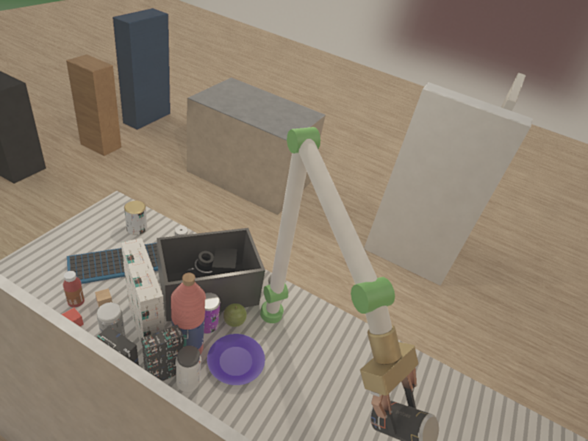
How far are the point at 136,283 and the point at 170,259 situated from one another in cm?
34.0

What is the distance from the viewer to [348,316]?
58.23 inches

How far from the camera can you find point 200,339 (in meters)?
1.226

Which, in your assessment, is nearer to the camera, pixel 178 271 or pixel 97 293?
pixel 97 293

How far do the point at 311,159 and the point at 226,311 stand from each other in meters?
0.610

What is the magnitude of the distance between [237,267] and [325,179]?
2.379 ft

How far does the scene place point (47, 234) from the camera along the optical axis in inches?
60.53

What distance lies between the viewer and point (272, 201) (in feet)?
9.418

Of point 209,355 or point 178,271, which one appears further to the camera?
point 178,271

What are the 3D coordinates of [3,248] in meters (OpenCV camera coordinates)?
(-1.554, 0.147, 2.332)

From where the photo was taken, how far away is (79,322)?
4.176 feet

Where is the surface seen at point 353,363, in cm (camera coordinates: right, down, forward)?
(18.2, 44.0, 134.3)

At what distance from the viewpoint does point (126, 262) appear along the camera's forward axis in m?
1.172

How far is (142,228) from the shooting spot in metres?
1.597

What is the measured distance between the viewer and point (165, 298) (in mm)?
1293

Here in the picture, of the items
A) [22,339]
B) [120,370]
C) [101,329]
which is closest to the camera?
[120,370]

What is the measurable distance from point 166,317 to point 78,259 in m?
0.390
